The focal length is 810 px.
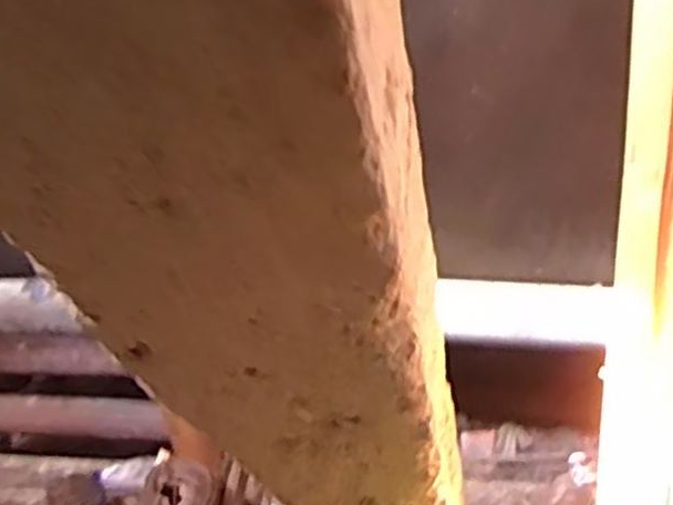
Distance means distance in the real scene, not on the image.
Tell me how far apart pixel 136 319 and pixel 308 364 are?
0.283 ft

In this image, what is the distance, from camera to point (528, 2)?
99.9 centimetres

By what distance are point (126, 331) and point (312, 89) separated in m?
0.214

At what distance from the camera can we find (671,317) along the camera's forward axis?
64.9cm

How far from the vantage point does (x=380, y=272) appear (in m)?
0.342

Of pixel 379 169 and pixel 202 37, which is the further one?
pixel 379 169

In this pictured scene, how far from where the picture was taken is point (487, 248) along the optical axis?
4.504 ft

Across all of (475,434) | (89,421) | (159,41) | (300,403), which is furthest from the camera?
(475,434)

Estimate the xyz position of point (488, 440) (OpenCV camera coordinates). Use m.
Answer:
(0.335, 0.413, 1.731)

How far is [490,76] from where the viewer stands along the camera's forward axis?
1.100m

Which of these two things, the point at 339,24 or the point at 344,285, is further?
the point at 344,285

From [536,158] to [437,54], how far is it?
8.45 inches

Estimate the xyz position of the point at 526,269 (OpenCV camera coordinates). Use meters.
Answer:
(0.331, 0.028, 1.385)

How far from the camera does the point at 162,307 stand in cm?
41.0

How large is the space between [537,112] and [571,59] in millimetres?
101

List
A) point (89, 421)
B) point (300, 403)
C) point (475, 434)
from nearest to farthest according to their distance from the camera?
point (300, 403)
point (89, 421)
point (475, 434)

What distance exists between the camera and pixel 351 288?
14.07 inches

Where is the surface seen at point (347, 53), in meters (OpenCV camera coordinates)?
(0.005, -0.058, 0.255)

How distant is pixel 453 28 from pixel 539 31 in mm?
108

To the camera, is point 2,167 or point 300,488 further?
point 300,488

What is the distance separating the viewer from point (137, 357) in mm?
450

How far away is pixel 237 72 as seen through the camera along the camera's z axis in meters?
0.275

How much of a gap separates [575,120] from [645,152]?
19.65 inches
